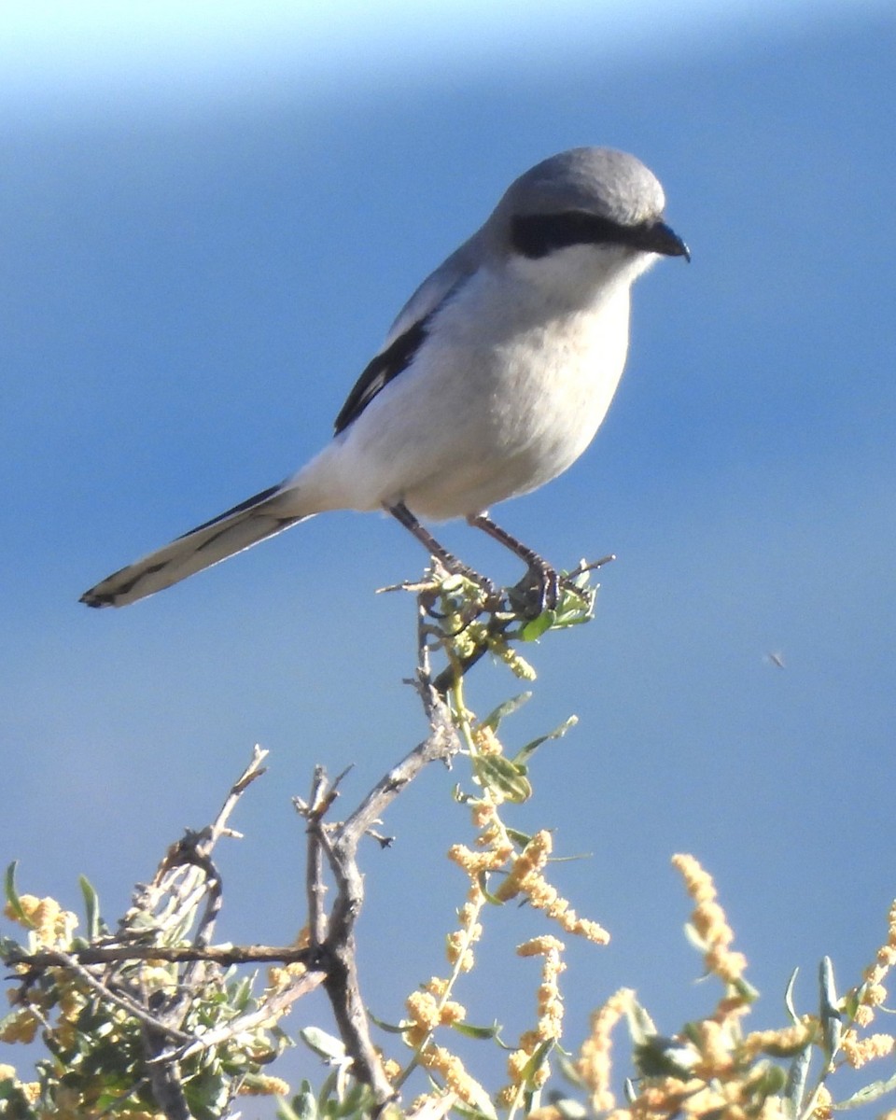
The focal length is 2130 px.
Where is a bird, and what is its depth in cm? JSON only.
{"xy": [470, 375], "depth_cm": 57.4}
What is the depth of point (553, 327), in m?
0.578
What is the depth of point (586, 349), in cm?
58.0
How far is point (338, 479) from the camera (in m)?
0.625
